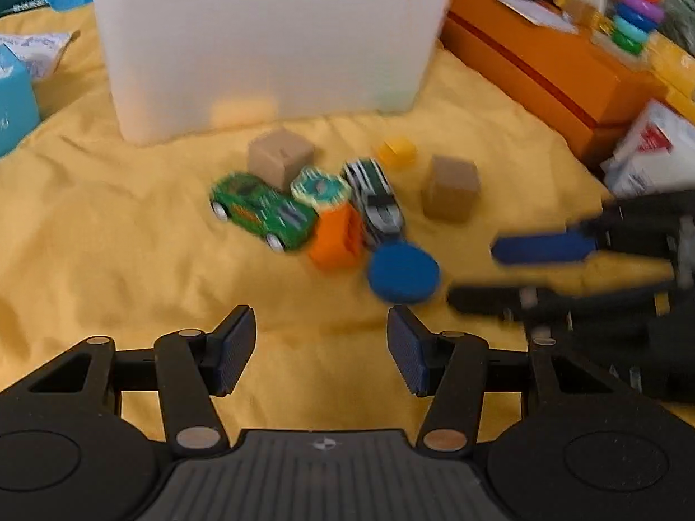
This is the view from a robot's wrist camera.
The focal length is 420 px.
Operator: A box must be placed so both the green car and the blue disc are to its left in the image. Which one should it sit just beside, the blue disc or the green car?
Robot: The blue disc.
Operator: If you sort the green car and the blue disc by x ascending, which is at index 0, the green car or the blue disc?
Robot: The green car.
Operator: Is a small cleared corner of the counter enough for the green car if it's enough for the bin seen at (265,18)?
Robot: Yes.
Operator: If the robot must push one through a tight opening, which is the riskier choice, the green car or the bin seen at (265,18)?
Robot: The bin.
